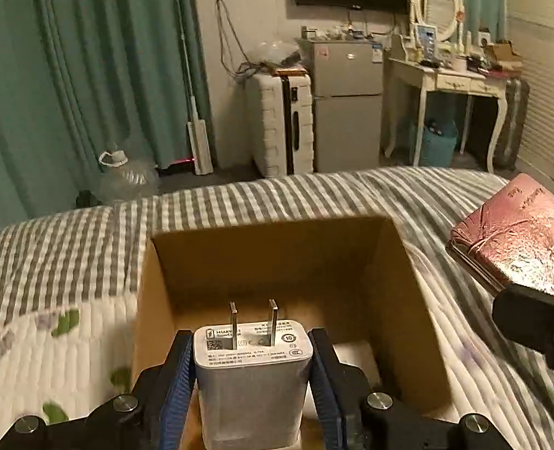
Q1. Checking: how far is the point at (475,198) from my camera right now, in inches? Return JSON.
A1. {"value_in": 18.1}

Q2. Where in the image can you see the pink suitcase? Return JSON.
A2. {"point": null}

Q3. Camera distance of the point at (510,243), in inches? Return JSON.
A3. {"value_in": 3.8}

Q4. Check whether the camera can see a white suitcase. Return JSON.
A4. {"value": true}

Q5. Locate a white charger with one point. Return JSON.
A5. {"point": [253, 386]}

Q6. Point to the small grey fridge, then give the depth in inches. Return JSON.
A6. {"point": [345, 102], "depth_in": 67.8}

